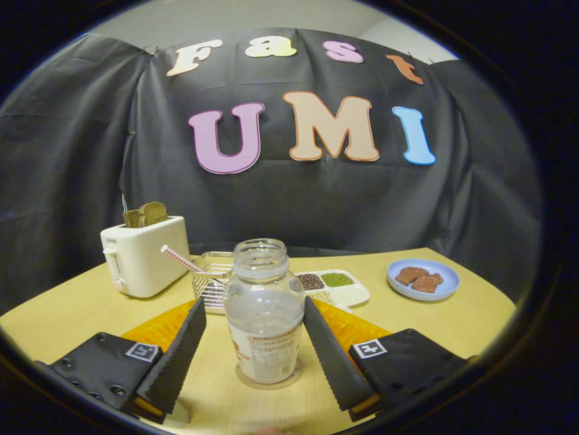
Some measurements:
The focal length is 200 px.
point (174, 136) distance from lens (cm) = 64.1
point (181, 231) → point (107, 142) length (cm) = 66.9
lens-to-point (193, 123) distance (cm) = 63.1
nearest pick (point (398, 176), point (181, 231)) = point (181, 231)
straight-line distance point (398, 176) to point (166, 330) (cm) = 77.5
